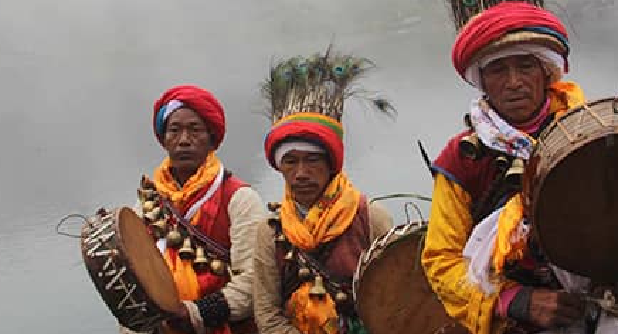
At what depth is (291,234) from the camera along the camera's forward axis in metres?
2.69

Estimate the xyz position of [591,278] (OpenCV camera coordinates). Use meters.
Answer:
(0.65, 0.25, 1.63)

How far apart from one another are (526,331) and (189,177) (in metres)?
1.76

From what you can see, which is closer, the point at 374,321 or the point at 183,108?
the point at 374,321

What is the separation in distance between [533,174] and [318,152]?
1.27m

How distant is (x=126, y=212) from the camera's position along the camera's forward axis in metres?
2.71

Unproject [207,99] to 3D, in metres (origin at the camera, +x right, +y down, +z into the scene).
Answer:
(-0.45, -0.30, 3.17)

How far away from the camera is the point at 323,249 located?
8.84 ft

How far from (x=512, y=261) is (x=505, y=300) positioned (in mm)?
102

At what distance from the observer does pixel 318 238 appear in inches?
105

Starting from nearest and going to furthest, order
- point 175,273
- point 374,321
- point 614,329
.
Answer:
1. point 614,329
2. point 374,321
3. point 175,273

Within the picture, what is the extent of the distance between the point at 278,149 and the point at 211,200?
43cm

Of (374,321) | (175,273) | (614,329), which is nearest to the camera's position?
(614,329)

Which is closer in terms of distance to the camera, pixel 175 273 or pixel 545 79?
pixel 545 79

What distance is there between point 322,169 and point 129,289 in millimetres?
849

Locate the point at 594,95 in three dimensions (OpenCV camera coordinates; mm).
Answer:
(7130, -1788, 17697)

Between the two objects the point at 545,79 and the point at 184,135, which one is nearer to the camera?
the point at 545,79

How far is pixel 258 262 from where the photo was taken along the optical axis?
2759 millimetres

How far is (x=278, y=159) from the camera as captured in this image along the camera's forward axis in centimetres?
285

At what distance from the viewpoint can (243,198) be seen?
120 inches

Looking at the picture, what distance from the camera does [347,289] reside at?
2662 millimetres

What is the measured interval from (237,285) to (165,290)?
307mm

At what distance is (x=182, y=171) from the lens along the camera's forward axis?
3162mm
